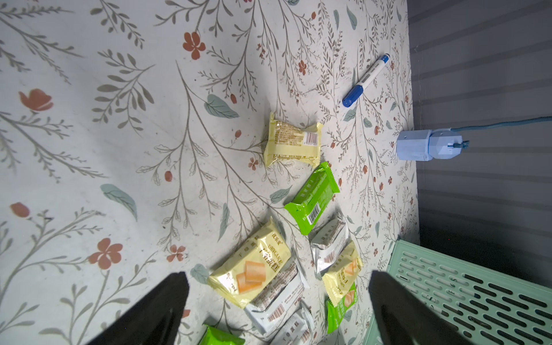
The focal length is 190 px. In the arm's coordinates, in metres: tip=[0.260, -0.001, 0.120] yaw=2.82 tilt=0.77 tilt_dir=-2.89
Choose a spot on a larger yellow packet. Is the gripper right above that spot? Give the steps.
Larger yellow packet: at (254, 265)
Spot straight below the gripper: (202, 223)
Error right in the picture ~ 0.045 m
Error up in the picture ~ -0.045 m
Picture right, in the arm's axes = (cos(yaw), sin(yaw)) = (cos(2.82), sin(2.82)) = (-0.949, 0.316)
Picture up, in the arm's axes = (-sin(yaw), cos(yaw)) = (-0.316, -0.949)
Move = error right * picture right + error up * picture up = 0.045 * (-0.949, 0.316) + (-0.045) * (-0.316, -0.949) = (-0.028, 0.057) m
New position = tip + move = (0.260, -0.001) + (-0.028, 0.057) = (0.232, 0.056) m
Distance to move = sqrt((-0.028)**2 + 0.057**2) = 0.064 m
Lined up (within 0.02 m)? 0.064 >= 0.02, so no
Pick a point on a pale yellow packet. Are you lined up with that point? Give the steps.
Pale yellow packet: at (294, 143)
Spot straight below the gripper: (202, 223)
Error right in the picture ~ 0.092 m
Error up in the picture ~ 0.071 m
Picture right, in the arm's axes = (cos(yaw), sin(yaw)) = (cos(2.82), sin(2.82)) = (-0.949, 0.316)
Picture up, in the arm's axes = (-sin(yaw), cos(yaw)) = (-0.316, -0.949)
Move = error right * picture right + error up * picture up = 0.092 * (-0.949, 0.316) + 0.071 * (-0.316, -0.949) = (-0.110, -0.038) m
New position = tip + move = (0.260, -0.001) + (-0.110, -0.038) = (0.150, -0.039) m
Distance to move = sqrt((-0.110)**2 + (-0.038)**2) = 0.116 m
Lined up (within 0.02 m)? 0.116 >= 0.02, so no
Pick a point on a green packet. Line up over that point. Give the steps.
Green packet: at (307, 206)
Spot straight below the gripper: (202, 223)
Error right in the picture ~ 0.120 m
Error up in the picture ~ 0.000 m
Picture right, in the arm's axes = (cos(yaw), sin(yaw)) = (cos(2.82), sin(2.82)) = (-0.949, 0.316)
Picture up, in the arm's axes = (-sin(yaw), cos(yaw)) = (-0.316, -0.949)
Move = error right * picture right + error up * picture up = 0.120 * (-0.949, 0.316) + 0.000 * (-0.316, -0.949) = (-0.114, 0.038) m
New position = tip + move = (0.260, -0.001) + (-0.114, 0.038) = (0.146, 0.037) m
Distance to move = sqrt((-0.114)**2 + 0.038**2) = 0.120 m
Lined up to begin with (within 0.02 m)? 0.120 >= 0.02, so no
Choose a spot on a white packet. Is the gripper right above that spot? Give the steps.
White packet: at (296, 333)
Spot straight below the gripper: (202, 223)
Error right in the picture ~ 0.109 m
Error up in the picture ~ -0.154 m
Picture right, in the arm's axes = (cos(yaw), sin(yaw)) = (cos(2.82), sin(2.82)) = (-0.949, 0.316)
Picture up, in the arm's axes = (-sin(yaw), cos(yaw)) = (-0.316, -0.949)
Move = error right * picture right + error up * picture up = 0.109 * (-0.949, 0.316) + (-0.154) * (-0.316, -0.949) = (-0.055, 0.181) m
New position = tip + move = (0.260, -0.001) + (-0.055, 0.181) = (0.205, 0.180) m
Distance to move = sqrt((-0.055)**2 + 0.181**2) = 0.189 m
Lined up (within 0.02 m)? 0.189 >= 0.02, so no
